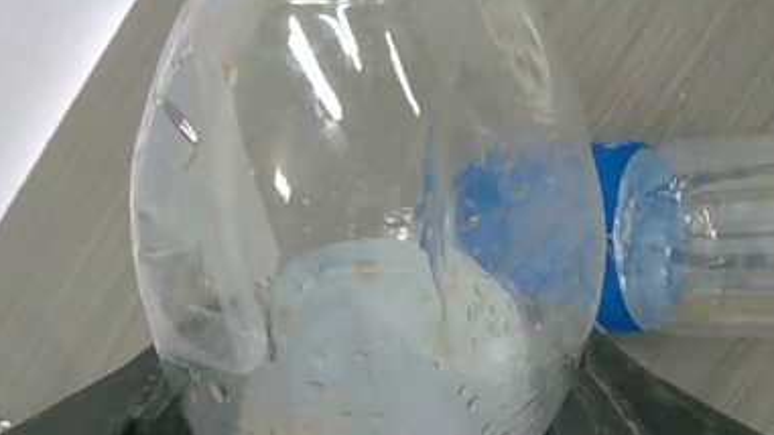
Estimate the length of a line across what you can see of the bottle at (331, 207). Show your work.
Actual span: about 5.3 cm
Edge pixels: (133, 207), (600, 207)
Span in the image = 600 - 133 = 467 px
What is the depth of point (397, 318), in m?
0.088
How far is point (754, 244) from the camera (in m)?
0.254
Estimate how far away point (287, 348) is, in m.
0.089
